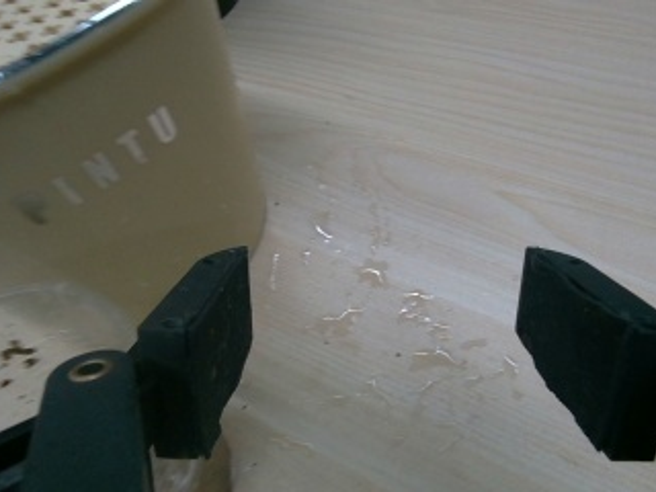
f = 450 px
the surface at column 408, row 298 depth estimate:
201 millimetres.
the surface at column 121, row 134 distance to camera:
131 millimetres.
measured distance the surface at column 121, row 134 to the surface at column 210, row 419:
93 millimetres.
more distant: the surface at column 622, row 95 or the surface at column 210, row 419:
The surface at column 622, row 95.
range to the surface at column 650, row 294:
188 millimetres.
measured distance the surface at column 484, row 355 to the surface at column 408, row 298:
40 millimetres.
